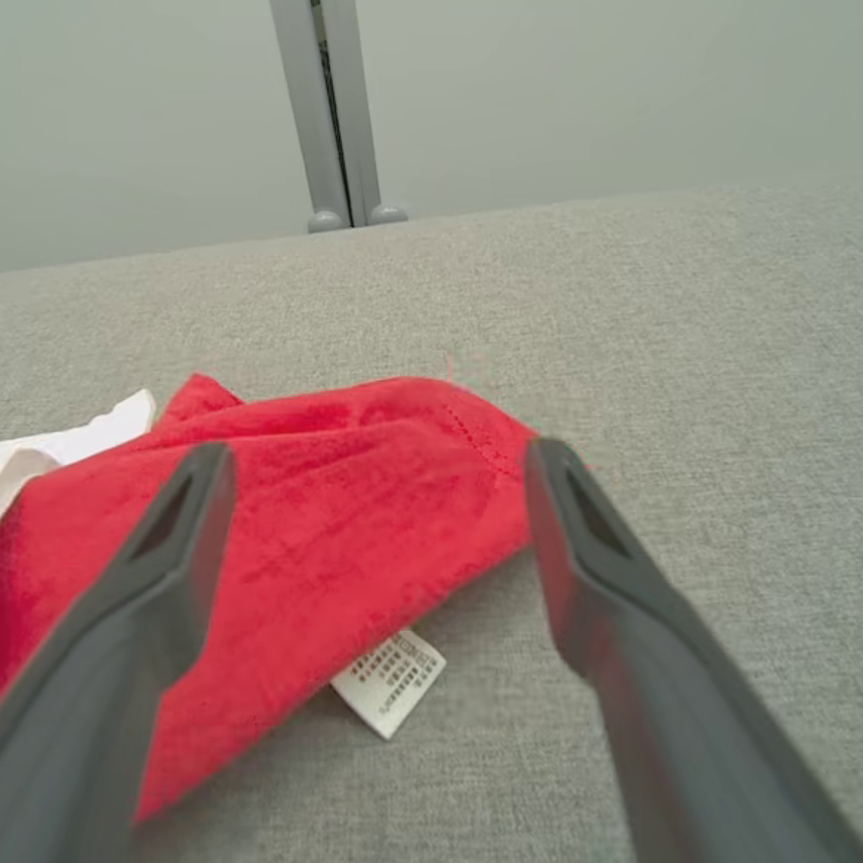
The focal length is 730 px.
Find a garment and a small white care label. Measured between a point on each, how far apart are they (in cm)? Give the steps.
Garment: at (342, 521), depth ≈ 19.3 cm
Small white care label: at (388, 677), depth ≈ 18.9 cm
Difference across the image ≈ 4.2 cm
Depth difference = 19.3 - 18.9 = 0.4 cm
Straight-line distance = √(difference across the image² + depth difference²) = √(4.2² + 0.4²) = 4.2 cm
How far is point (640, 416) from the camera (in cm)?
25.2
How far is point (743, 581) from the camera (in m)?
0.196
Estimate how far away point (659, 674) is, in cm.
7.1
